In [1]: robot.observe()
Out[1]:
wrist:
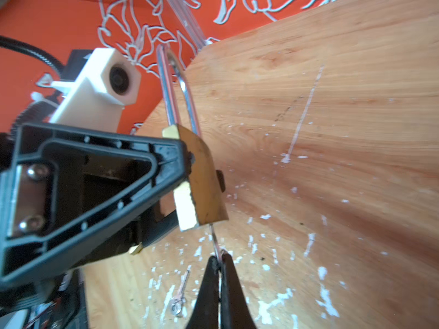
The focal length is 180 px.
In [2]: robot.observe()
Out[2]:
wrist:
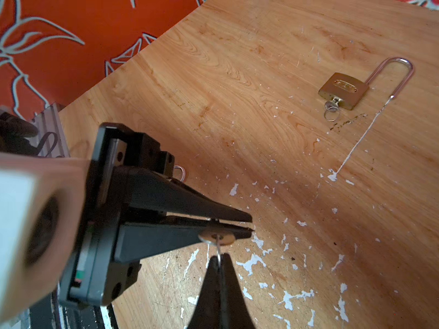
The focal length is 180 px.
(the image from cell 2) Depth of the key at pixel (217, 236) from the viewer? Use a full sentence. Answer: The depth of the key at pixel (217, 236) is 11.3 cm.
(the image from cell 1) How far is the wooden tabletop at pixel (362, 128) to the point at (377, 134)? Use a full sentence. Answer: The straight-line distance between the wooden tabletop at pixel (362, 128) and the point at (377, 134) is 1.7 cm.
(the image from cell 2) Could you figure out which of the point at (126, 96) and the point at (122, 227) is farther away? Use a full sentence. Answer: Comparing the point at (122, 227) and the point at (126, 96), the more distant object is the point at (126, 96).
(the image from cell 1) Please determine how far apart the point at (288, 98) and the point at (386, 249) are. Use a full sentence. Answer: distance from the point at (288, 98) to the point at (386, 249) is roughly 22.6 cm
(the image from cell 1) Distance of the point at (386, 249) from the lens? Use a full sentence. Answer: Relative to the camera, the point at (386, 249) sits at a depth of 14.9 cm.
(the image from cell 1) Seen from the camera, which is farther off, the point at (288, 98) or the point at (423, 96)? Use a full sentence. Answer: From the camera's viewpoint, the farther of the point at (288, 98) and the point at (423, 96) is the point at (288, 98).
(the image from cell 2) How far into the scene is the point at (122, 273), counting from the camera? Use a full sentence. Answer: In camera coordinates, the point at (122, 273) has a depth of 11.5 cm.
